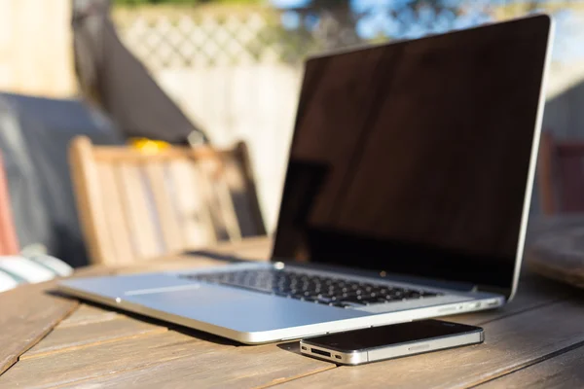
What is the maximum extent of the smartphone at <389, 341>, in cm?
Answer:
I make the smartphone at <389, 341> about 12.4 cm.
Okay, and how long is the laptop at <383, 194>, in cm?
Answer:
40.2 cm or so.
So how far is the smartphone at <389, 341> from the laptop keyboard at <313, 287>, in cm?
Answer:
The distance is about 21.5 cm.
